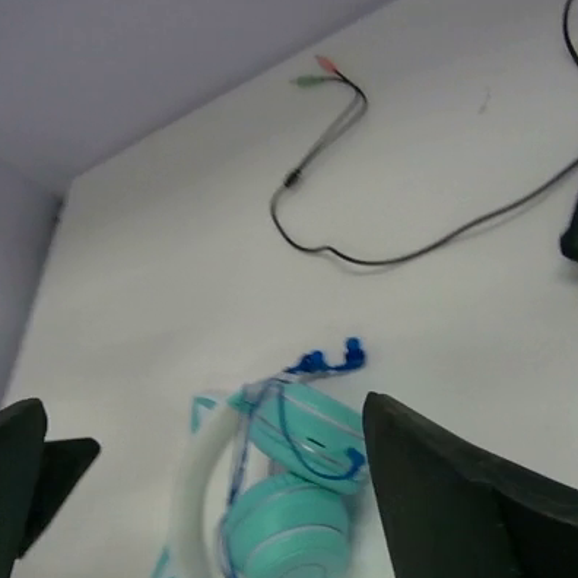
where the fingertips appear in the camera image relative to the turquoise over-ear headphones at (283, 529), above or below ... above
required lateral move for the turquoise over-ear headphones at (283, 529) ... right
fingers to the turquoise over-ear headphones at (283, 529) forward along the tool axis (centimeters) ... 5
